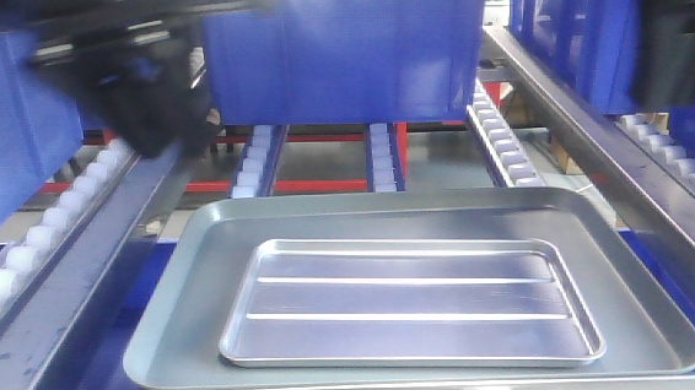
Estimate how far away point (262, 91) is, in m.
0.75
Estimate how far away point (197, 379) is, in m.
0.37
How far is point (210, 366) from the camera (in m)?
0.38
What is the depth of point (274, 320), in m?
0.42
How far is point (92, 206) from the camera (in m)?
0.63
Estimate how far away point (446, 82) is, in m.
0.74
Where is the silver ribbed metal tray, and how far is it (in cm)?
(295, 302), 43.3 cm
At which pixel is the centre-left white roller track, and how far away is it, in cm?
(256, 172), 67.4 cm
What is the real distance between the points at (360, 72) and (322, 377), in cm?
49.0
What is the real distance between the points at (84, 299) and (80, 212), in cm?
22.4
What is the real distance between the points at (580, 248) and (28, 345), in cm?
41.3
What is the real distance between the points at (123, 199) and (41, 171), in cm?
12.5
